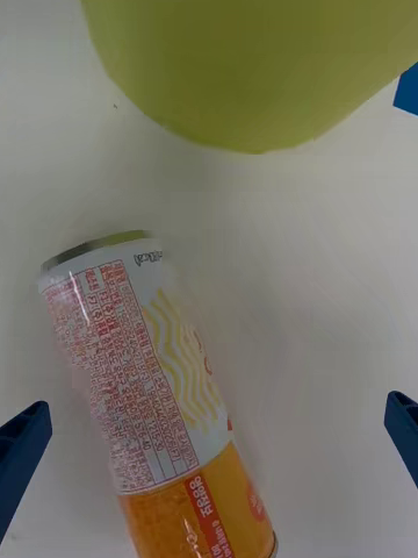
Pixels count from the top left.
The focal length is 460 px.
> Which sits in front relative to the camera, the can at (156, 434) or the spot at (290, 38)?
The spot at (290, 38).
> What depth does the camera see the spot at (267, 295) at (metres)? No need to be exact.
Roughly 0.22 meters.
> Which is nearer in depth, the spot at (259, 455) or the spot at (280, 65)?
The spot at (280, 65).
> Find the distance between the spot at (50, 35) and the camera. (Unit: metres) No need to be exact.
Roughly 0.22 meters.
> If I'm looking through this camera, how far away is the spot at (221, 316) (metres)? No need to be exact.
Roughly 0.22 meters.
